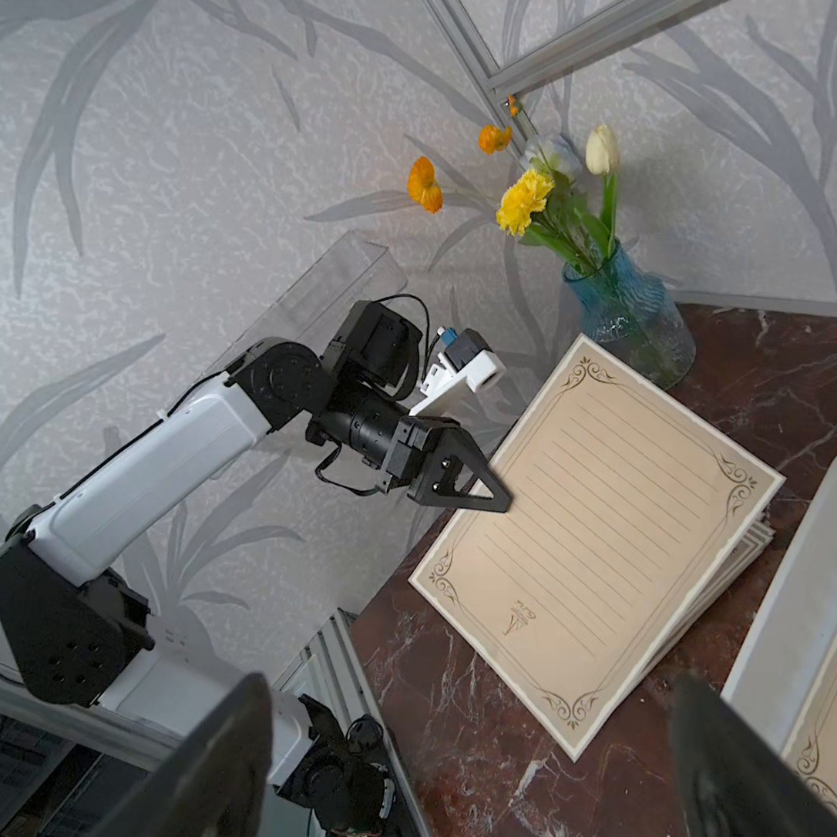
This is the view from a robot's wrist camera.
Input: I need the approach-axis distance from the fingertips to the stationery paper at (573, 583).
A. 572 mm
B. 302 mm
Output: B
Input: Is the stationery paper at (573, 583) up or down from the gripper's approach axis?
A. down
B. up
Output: A
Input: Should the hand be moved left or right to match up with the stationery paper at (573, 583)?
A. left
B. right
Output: B
